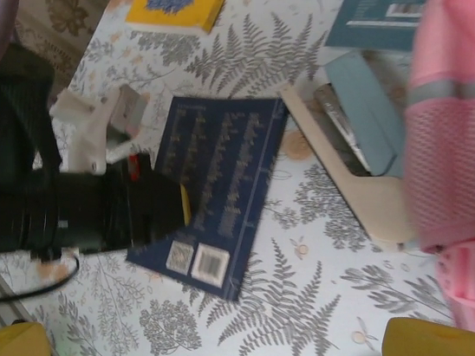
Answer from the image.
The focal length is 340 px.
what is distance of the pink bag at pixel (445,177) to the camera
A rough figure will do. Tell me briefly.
Around 18 centimetres.
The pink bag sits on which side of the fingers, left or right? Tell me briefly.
Should be right.
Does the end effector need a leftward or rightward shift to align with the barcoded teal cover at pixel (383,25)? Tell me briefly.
I'd say right.
